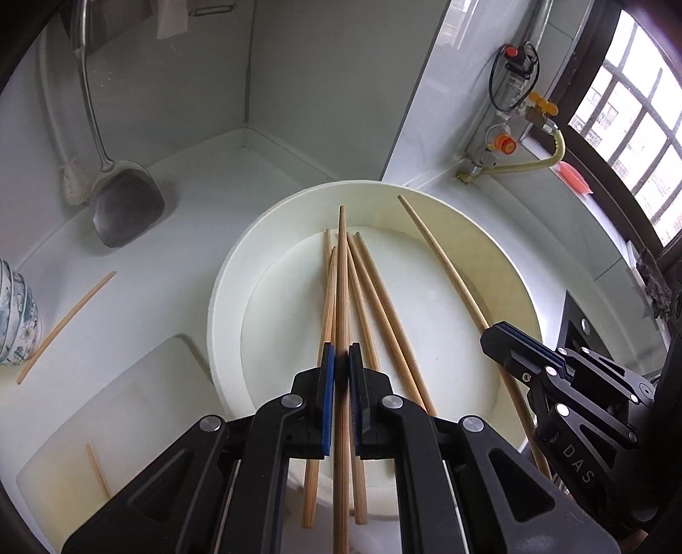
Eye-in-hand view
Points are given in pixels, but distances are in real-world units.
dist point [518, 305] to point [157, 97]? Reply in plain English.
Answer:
The 3D distance between point [518, 305] and point [157, 97] comes to 0.500 m.
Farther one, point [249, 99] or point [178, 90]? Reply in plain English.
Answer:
Of point [249, 99] and point [178, 90], the one with the larger depth is point [249, 99].
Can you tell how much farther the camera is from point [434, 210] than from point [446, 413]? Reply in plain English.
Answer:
The additional distance from the camera to point [434, 210], beyond point [446, 413], is 0.065 m.
